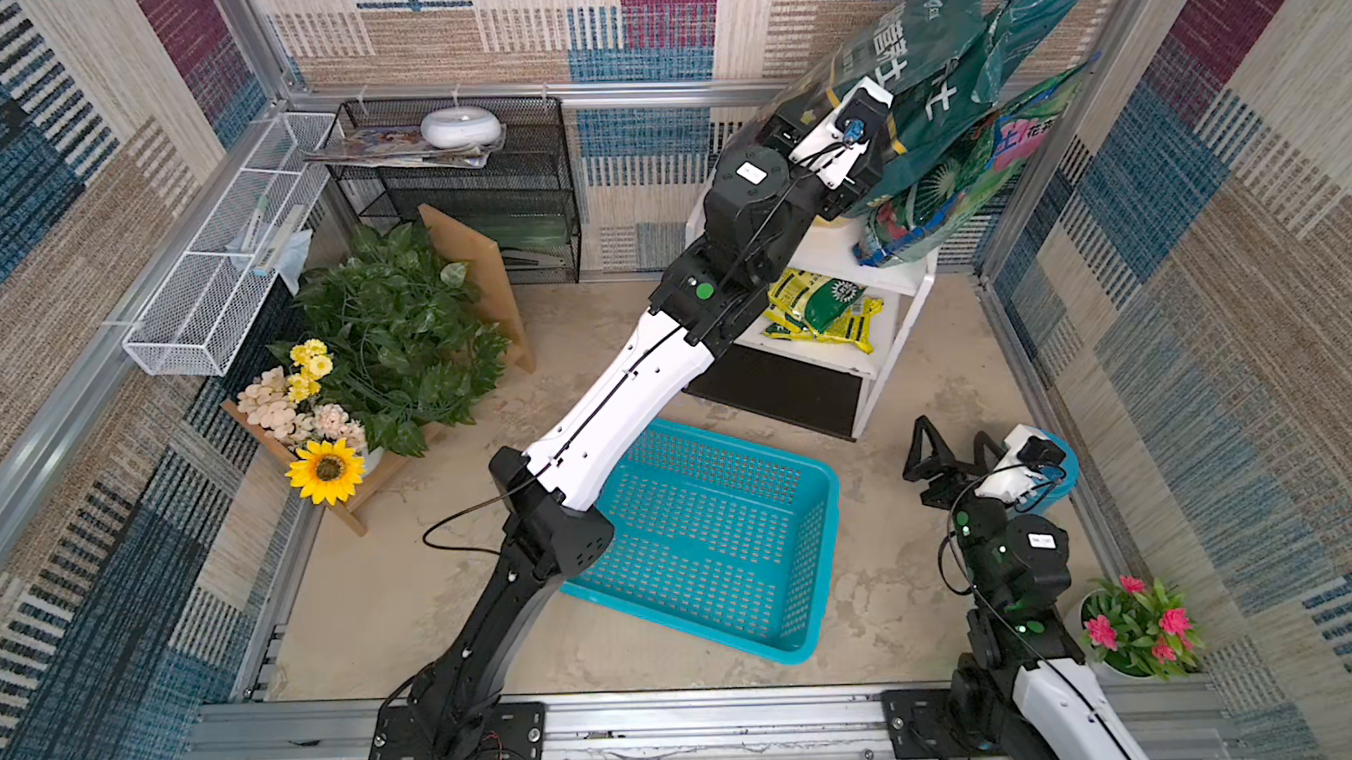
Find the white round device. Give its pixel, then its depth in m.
(458, 126), 0.878 m
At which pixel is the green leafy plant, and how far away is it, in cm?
(386, 313), 83.8 cm
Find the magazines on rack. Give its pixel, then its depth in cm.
(395, 145), 92.7 cm
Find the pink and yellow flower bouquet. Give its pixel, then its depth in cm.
(280, 400), 75.7 cm
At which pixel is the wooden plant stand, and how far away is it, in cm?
(354, 510), 86.4 cm
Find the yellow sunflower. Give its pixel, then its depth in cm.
(326, 471), 71.7 cm
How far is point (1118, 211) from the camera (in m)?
0.917
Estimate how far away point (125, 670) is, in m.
0.672
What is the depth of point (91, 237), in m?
0.636
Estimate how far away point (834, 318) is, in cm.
86.7
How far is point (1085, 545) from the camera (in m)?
0.904
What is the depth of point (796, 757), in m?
0.740
